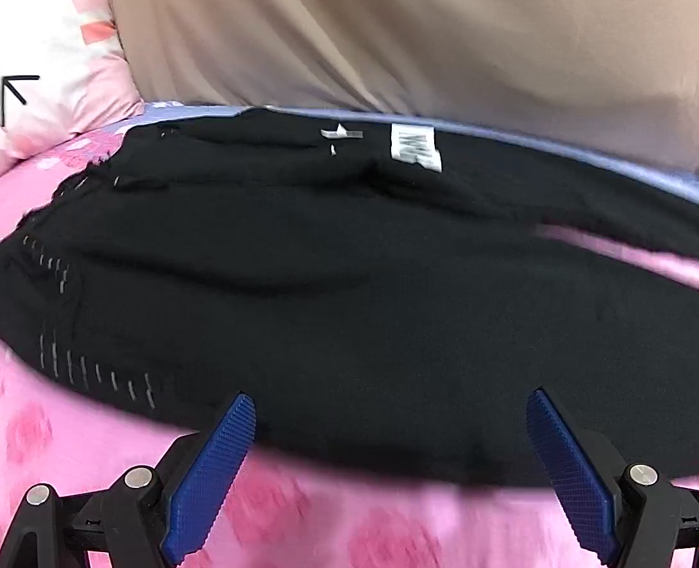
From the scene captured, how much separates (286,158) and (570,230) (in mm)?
221

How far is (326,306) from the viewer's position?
0.195m

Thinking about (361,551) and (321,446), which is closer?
(361,551)

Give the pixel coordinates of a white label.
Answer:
(416, 149)

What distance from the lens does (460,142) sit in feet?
1.265

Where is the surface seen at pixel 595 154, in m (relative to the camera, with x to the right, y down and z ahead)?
(0.316, -0.173, 0.424)

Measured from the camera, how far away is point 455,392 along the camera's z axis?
0.161 m

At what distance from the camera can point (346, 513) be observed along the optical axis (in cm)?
12.5

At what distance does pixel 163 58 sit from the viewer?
1.516 feet

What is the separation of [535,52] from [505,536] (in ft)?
1.437

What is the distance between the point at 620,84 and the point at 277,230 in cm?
41.8

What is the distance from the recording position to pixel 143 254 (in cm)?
20.8

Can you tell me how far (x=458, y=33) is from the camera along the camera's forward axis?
1.156ft

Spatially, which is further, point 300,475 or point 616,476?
point 300,475

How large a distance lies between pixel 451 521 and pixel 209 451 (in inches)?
3.63

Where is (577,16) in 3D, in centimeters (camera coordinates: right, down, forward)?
(22.6, -28.2, 29.0)

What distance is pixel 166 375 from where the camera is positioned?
161 millimetres

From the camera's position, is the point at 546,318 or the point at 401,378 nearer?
the point at 401,378
